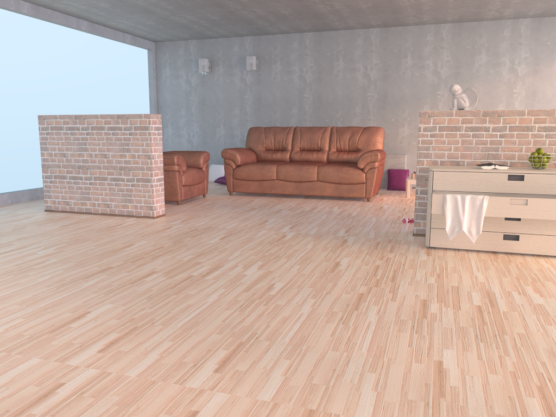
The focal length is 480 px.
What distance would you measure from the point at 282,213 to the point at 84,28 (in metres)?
4.25

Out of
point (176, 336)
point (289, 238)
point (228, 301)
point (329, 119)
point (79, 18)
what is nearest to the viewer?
point (176, 336)

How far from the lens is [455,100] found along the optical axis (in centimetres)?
394

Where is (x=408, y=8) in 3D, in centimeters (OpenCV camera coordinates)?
(169, -260, 625)

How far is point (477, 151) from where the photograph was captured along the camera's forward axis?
12.8 feet

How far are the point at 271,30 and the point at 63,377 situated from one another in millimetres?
6853

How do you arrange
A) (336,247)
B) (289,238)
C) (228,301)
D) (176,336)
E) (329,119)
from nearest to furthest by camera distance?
(176,336), (228,301), (336,247), (289,238), (329,119)

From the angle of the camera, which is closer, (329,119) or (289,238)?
(289,238)

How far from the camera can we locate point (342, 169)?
6175 millimetres

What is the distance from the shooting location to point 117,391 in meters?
1.66

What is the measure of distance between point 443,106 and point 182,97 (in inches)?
176

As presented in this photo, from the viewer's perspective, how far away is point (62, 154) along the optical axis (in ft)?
17.0

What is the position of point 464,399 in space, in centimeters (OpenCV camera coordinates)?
(62, 64, 161)

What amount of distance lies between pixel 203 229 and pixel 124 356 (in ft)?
8.20

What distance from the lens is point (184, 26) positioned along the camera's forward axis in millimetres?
7340

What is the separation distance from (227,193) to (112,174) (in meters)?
2.24

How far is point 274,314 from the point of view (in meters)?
2.36

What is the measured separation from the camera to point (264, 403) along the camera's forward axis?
5.19ft

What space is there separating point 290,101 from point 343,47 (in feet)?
3.96

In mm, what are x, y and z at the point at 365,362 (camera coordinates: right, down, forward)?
(340, 597, 1867)

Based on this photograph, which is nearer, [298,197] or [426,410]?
[426,410]

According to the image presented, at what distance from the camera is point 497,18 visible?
6.78 meters

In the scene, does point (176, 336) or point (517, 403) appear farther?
point (176, 336)
